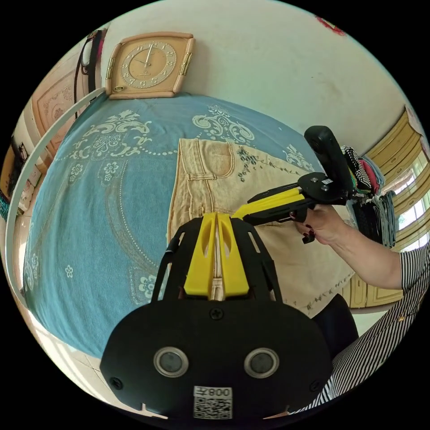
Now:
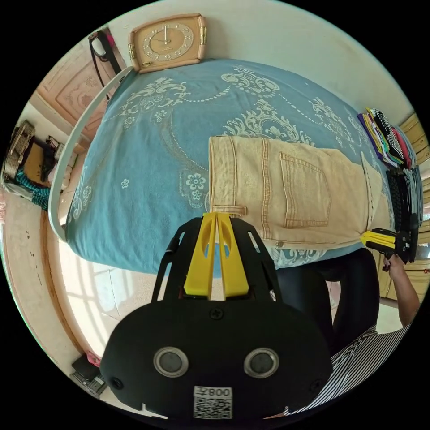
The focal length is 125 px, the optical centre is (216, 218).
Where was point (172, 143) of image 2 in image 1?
[119, 222]
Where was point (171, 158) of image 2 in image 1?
[118, 249]
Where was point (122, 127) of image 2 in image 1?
[68, 178]
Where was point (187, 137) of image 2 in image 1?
[138, 215]
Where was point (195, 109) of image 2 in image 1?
[153, 167]
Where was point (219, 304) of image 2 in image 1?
on the gripper
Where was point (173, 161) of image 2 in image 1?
[120, 254]
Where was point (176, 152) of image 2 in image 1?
[124, 239]
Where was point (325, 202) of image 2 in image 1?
[301, 281]
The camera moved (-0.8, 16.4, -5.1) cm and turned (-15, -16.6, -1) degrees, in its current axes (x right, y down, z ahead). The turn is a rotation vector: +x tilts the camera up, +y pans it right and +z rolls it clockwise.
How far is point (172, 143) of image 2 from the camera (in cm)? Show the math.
Match in image 1: (119, 222)
Lens distortion: too large to triangulate
Estimated depth ≈ 32.3 cm
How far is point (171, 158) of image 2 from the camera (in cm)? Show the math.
Match in image 1: (118, 249)
Lens distortion: too large to triangulate
Estimated depth ≈ 31.6 cm
